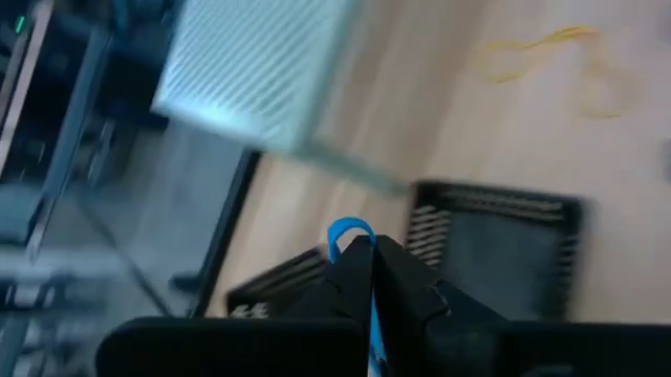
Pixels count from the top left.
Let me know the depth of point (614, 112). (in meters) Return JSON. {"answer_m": 0.237}
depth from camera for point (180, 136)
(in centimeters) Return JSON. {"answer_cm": 240.1}
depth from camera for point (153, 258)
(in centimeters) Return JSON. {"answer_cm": 230.5}
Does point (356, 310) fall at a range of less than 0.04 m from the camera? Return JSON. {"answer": false}
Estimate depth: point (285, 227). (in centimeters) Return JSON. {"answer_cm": 41.6}
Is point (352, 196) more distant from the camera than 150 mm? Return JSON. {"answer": true}
